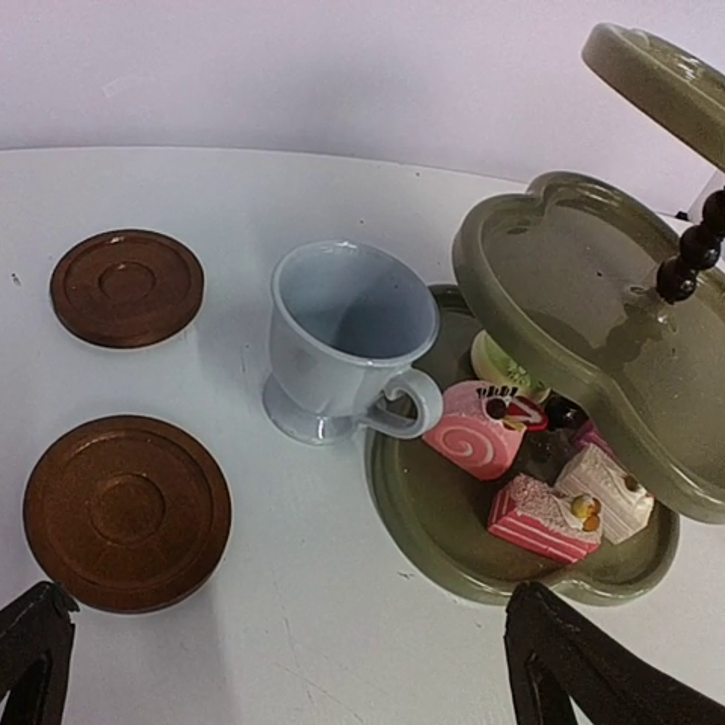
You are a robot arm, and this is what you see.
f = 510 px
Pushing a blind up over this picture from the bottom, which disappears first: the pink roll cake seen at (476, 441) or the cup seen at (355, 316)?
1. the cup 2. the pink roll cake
2

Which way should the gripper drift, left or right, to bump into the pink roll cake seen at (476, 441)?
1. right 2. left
1

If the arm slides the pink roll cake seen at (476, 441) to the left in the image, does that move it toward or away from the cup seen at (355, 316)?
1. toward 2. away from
1

